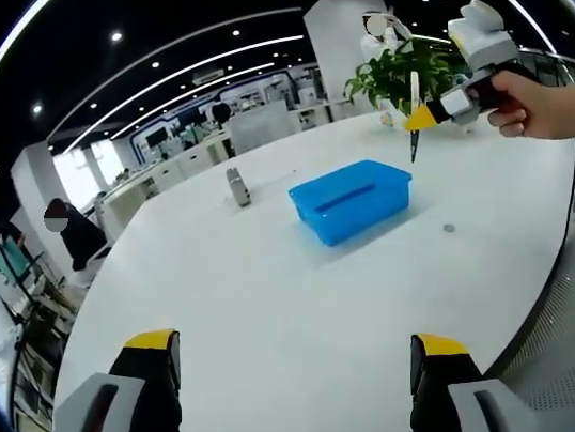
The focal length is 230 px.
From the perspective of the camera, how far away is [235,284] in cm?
29.8

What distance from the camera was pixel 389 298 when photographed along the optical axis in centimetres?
20.5

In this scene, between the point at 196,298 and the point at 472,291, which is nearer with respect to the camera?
the point at 472,291

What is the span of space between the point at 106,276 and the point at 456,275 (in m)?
0.744

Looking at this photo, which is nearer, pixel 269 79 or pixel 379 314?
pixel 379 314

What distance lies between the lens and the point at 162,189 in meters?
2.394

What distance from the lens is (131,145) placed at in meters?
4.830

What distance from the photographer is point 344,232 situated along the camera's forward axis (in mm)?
300

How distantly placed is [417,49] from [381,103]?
310 millimetres

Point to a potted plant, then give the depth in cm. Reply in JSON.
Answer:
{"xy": [403, 71], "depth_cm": 50.6}

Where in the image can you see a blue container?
[351, 198]

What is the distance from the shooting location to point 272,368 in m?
0.179

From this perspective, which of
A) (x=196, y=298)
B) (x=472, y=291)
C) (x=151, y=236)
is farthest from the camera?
(x=151, y=236)

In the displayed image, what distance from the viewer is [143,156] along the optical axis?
15.749 ft

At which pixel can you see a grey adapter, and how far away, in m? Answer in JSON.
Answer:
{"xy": [237, 184], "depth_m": 0.489}

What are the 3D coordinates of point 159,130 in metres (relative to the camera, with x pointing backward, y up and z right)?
(-4.124, 1.880, -2.807)

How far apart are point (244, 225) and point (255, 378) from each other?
0.306m

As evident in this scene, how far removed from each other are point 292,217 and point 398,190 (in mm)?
190

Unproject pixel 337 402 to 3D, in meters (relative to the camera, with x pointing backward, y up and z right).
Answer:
(-0.133, -0.150, 0.039)

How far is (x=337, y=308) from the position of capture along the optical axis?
21.8 centimetres
